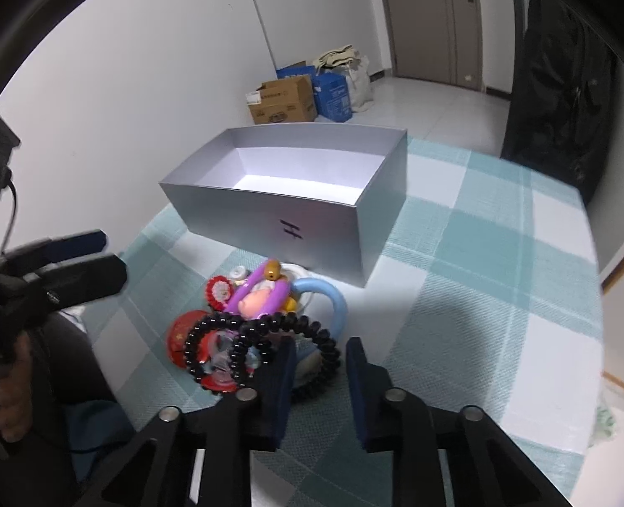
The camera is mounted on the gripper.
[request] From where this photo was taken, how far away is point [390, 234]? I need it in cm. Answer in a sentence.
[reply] The camera is 18.1 cm from point [390, 234].
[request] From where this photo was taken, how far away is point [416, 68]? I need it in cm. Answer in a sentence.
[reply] The camera is 179.8 cm from point [416, 68].
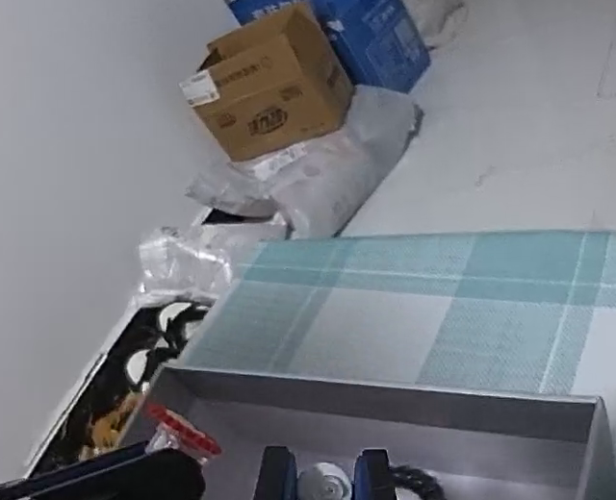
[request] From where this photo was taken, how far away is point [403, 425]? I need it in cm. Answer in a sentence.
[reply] The camera is 19.8 cm from point [403, 425].
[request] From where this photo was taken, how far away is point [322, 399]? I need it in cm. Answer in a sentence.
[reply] The camera is 20.9 cm from point [322, 399].
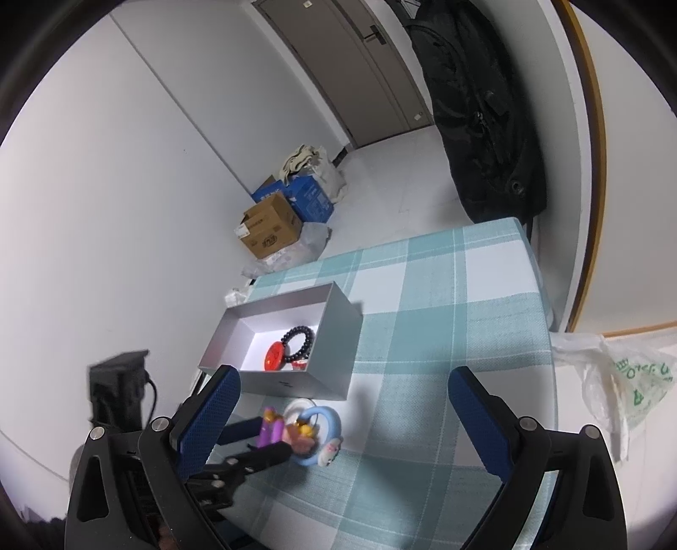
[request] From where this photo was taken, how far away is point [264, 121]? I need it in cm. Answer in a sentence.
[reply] The camera is 146.8 cm from point [264, 121].
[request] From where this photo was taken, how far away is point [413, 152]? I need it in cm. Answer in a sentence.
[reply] The camera is 167.1 cm from point [413, 152].
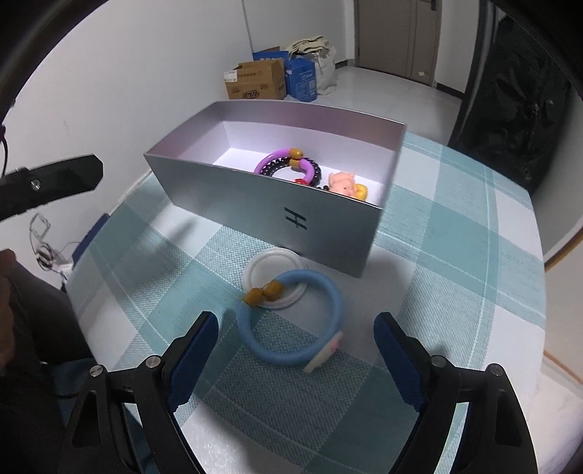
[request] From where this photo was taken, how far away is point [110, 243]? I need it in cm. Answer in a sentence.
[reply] The camera is 17.5 cm from point [110, 243].
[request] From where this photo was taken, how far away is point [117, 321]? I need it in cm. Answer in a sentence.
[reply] The camera is 13.1 cm from point [117, 321].
